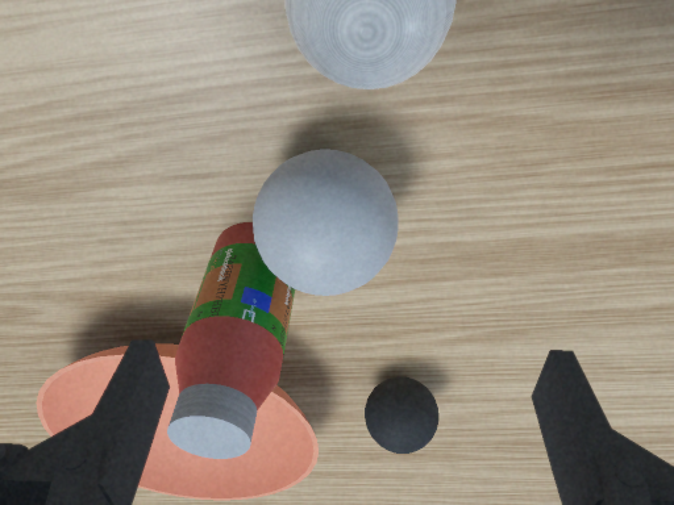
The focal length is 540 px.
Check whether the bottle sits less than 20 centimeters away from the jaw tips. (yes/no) yes
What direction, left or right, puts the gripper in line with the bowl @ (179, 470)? left
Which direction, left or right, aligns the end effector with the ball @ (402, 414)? right
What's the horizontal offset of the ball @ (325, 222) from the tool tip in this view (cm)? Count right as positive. -0.9
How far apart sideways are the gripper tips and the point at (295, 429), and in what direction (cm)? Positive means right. -3.2
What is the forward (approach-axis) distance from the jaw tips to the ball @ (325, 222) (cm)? 6.7
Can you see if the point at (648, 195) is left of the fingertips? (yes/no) no
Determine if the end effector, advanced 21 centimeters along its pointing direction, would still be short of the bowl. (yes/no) no
